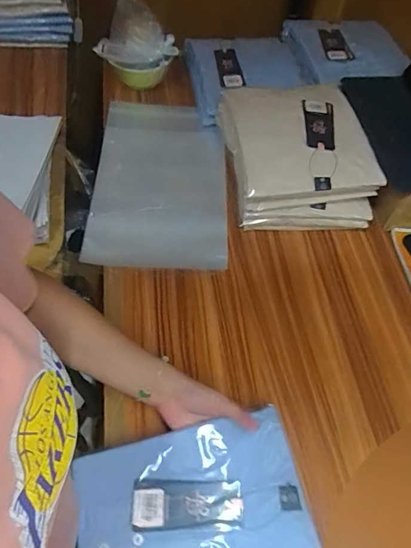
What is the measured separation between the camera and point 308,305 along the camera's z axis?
2.126 feet

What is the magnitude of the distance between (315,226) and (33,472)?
1.895 ft

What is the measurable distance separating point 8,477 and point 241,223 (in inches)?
20.66

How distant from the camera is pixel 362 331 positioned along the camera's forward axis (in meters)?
0.62

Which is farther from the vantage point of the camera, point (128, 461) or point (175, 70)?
point (175, 70)

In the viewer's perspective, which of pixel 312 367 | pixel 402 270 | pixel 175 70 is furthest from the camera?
pixel 175 70

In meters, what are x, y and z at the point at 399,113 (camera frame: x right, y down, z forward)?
(0.336, -0.279, 0.729)

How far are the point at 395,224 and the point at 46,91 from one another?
80.5 centimetres

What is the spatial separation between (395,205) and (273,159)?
0.21m

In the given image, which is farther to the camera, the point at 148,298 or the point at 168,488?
the point at 148,298

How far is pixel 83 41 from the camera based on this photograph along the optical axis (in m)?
1.12

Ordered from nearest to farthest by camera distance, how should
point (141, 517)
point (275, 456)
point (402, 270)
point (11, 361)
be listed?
point (11, 361)
point (141, 517)
point (275, 456)
point (402, 270)

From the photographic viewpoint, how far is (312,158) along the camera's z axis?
25.35 inches

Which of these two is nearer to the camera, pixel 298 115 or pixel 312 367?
pixel 312 367

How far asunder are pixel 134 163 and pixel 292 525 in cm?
63.2

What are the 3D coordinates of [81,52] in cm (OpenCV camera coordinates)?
(-33.2, -59.5, 112.8)

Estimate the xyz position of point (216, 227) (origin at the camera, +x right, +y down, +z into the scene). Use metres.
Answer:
(0.019, -0.076, 0.695)

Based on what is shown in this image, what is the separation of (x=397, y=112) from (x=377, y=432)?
1.735 feet

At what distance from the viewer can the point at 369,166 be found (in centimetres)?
64.7

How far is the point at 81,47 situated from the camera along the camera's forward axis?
1131 mm

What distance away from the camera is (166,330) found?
619 mm

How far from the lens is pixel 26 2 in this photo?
34.56 inches

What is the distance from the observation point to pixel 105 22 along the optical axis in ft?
3.37
